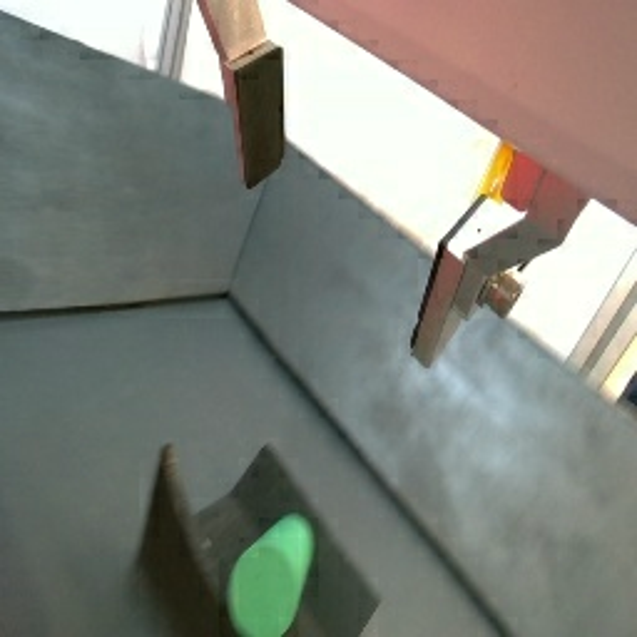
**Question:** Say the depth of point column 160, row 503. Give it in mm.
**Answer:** 222 millimeters

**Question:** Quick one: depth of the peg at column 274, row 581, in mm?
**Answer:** 180 millimeters

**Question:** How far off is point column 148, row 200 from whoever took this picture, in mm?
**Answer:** 436 millimeters

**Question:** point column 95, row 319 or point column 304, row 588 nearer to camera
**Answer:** Point column 304, row 588

